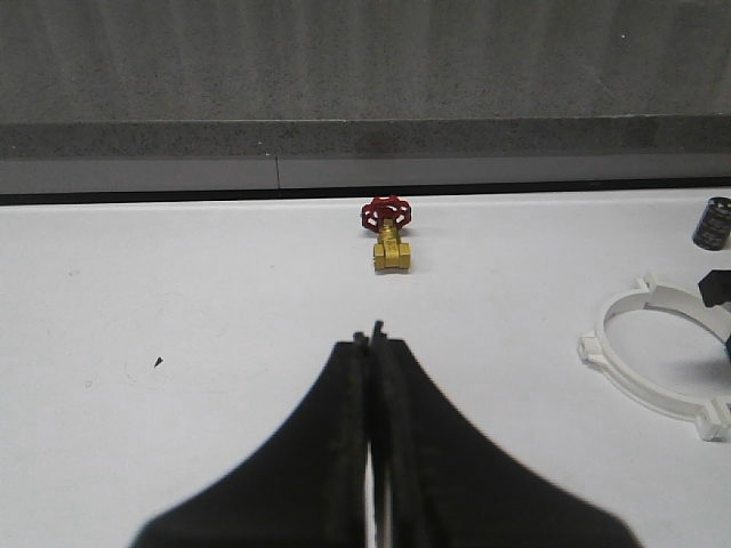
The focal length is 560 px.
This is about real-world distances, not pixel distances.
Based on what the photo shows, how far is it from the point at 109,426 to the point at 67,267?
0.201 m

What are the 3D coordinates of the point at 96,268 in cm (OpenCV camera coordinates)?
(-25.6, 1.9, 53.4)

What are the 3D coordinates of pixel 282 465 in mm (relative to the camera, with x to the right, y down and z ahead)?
(-11, 28, 73)

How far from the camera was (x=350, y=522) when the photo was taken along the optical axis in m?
0.063

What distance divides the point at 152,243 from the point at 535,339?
1.237ft

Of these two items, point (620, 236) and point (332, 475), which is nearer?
point (332, 475)

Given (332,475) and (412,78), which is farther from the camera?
(412,78)

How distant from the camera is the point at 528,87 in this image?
626mm

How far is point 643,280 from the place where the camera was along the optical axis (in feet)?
1.656

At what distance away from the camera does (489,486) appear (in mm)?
68

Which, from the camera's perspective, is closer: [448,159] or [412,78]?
[448,159]

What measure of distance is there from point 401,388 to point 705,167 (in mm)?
669

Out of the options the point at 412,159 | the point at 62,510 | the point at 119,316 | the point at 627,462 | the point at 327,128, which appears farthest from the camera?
the point at 412,159

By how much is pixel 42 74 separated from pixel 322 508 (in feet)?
2.383

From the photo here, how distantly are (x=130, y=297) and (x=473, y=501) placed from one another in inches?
19.44

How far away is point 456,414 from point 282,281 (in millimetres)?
443

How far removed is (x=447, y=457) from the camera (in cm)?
7.5

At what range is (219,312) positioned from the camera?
49.0cm

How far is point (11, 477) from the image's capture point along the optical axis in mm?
368

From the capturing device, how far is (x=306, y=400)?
0.314 ft

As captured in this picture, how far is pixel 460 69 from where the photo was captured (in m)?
0.672

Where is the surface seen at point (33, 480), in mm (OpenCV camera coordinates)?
(-217, 151, 368)

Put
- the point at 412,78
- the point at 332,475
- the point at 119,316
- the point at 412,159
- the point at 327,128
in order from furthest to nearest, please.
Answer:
the point at 412,78 → the point at 412,159 → the point at 327,128 → the point at 119,316 → the point at 332,475
